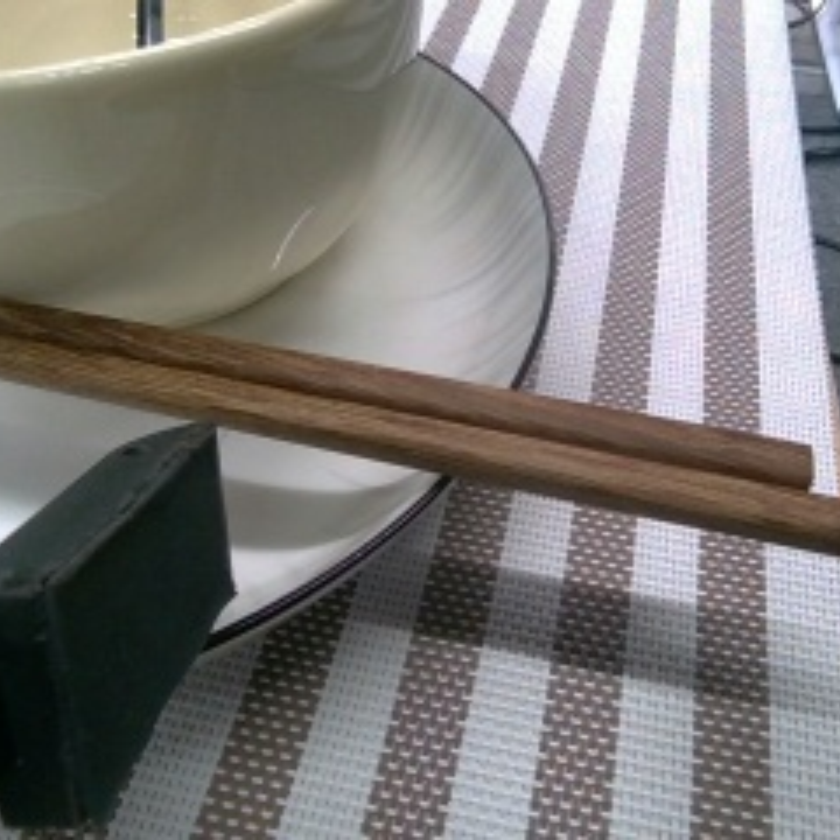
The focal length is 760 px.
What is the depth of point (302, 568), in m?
0.107
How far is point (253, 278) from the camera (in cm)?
13.2
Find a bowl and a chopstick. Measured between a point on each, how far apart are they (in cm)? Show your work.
Bowl: pixel (61, 166), depth ≈ 9.5 cm
Chopstick: pixel (498, 435), depth ≈ 10.0 cm
Offset across the image ≈ 6.4 cm
Depth offset = 10.0 - 9.5 = 0.5 cm
Straight-line distance = √(offset across the image² + depth offset²) = √(6.4² + 0.5²) = 6.4 cm
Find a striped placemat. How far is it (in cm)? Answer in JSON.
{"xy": [579, 673], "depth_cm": 11.9}
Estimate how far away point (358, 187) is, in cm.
13.3
